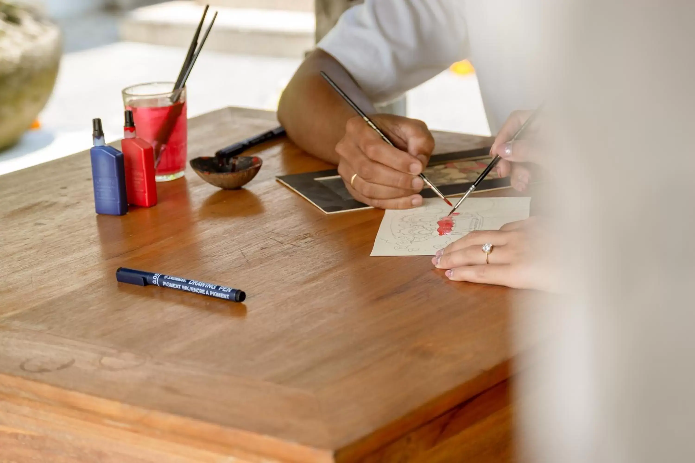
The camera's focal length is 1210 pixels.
**Question:** Distance of the paintbrush seen at (x=181, y=87) from the lens in m?
**Answer:** 1.52

**Question:** Quick one: depth of the blue ink bottle seen at (x=108, y=175) in m?
**Answer:** 1.40

**Question:** Verify: the point at (x=119, y=292) has smaller depth from the camera than the drinking glass. (Y/N)
**Answer:** Y

**Question:** Range to the white paper card in m?
**Answer:** 1.35

**Question:** If you measured from the camera, would the point at (x=213, y=347) or the point at (x=127, y=162) be closer?
**Answer:** point at (x=213, y=347)

